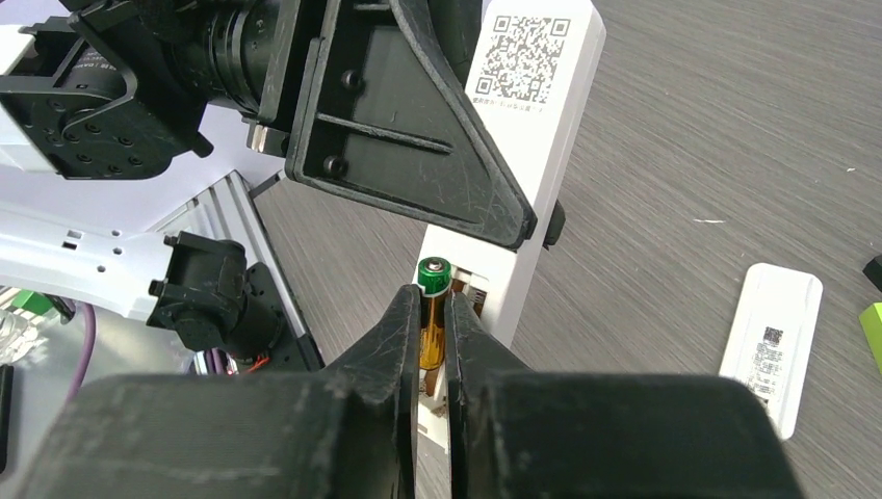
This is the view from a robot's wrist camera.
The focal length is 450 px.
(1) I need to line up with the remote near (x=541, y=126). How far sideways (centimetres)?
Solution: 3.2 cm right
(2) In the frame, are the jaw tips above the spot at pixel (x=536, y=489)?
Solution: yes
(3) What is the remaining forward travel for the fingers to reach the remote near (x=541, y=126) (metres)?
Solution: 0.031 m
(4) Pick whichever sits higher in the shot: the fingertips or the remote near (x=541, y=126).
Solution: the remote near (x=541, y=126)
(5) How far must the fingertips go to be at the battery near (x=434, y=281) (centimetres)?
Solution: 1.7 cm
